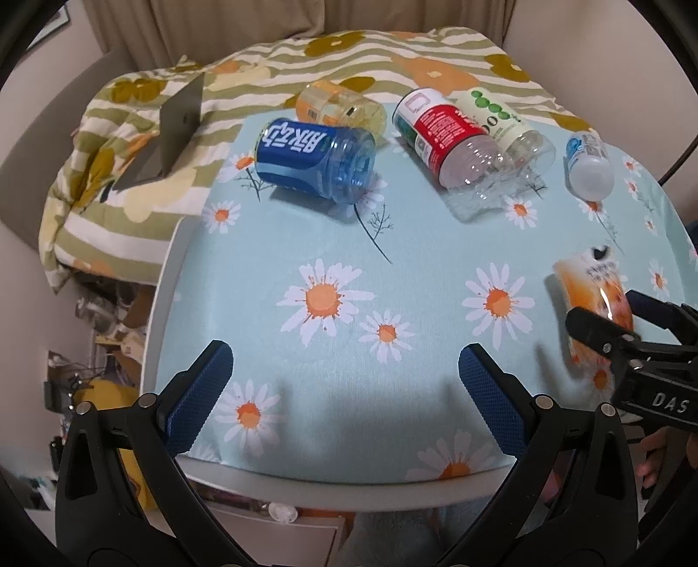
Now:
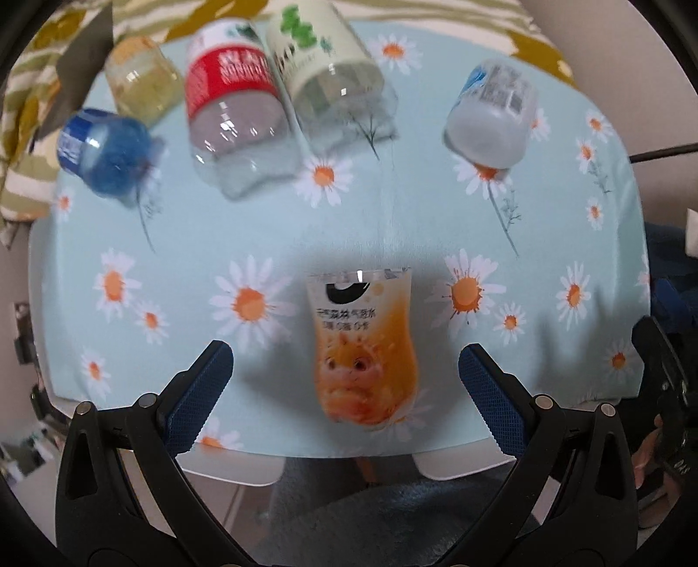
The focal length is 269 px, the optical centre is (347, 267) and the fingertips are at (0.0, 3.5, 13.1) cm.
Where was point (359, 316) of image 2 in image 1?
[611, 267]
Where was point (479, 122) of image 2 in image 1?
[591, 168]
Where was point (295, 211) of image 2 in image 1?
[511, 232]
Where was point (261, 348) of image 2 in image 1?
[512, 339]
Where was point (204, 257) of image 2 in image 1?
[451, 266]
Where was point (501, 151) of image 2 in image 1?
[603, 187]
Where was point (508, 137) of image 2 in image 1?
[605, 176]
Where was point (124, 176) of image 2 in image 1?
[346, 194]
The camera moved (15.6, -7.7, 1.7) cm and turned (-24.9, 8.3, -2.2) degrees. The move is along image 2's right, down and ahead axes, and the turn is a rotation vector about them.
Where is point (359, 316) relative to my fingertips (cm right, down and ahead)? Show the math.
In image 1: (611, 267)
Lens distortion: too large to triangulate
Depth ≈ 12.3 cm
Right of the camera = (x − centre x) × depth ÷ focal length = (359 − 347) × 12.3 ÷ 269 = 0.5 cm
Down from the camera = (y − centre y) × depth ÷ focal length = (316 − 267) × 12.3 ÷ 269 = 2.2 cm
From the fingertips = (right, down, depth) − fingertips = (0.5, 2.2, 12.3) − (0.0, 3.5, 13.1) = (0.5, -1.3, -0.8) cm
Between the fingers? maybe
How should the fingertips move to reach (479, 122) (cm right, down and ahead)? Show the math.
In image 1: (591, 168)
Lens distortion: too large to triangulate
Depth ≈ 14.0 cm
Right of the camera ≈ 8.5 cm
Down from the camera ≈ -9.4 cm
From the fingertips = (right, down, depth) − fingertips = (8.5, -9.4, 14.0) − (0.0, 3.5, 13.1) = (8.5, -12.9, 0.9) cm
Between the fingers? no
